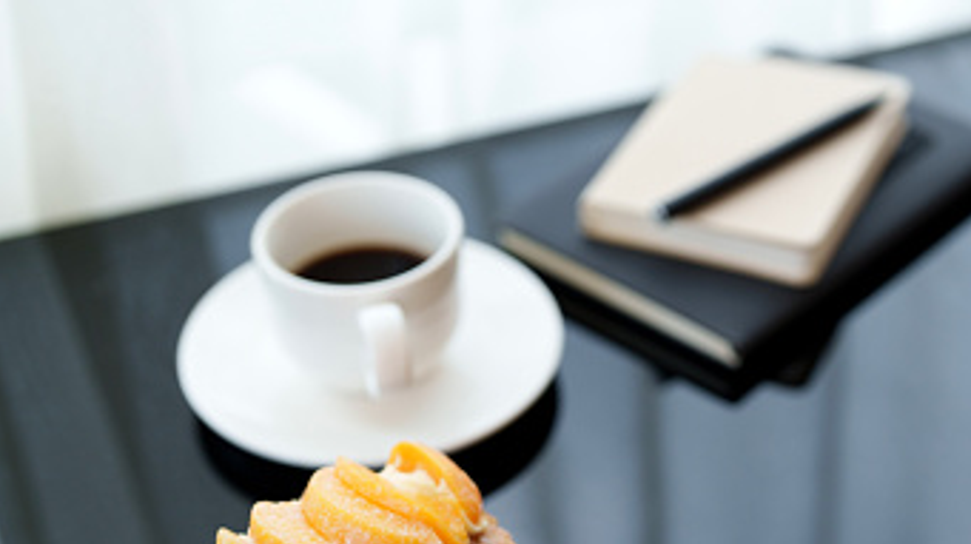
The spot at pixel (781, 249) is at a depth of 100.4 cm.
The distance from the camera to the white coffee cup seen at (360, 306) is 93.6 cm.
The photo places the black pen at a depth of 103.0 cm.
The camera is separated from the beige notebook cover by 105.2 cm.
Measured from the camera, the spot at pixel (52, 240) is 105.2 cm away.
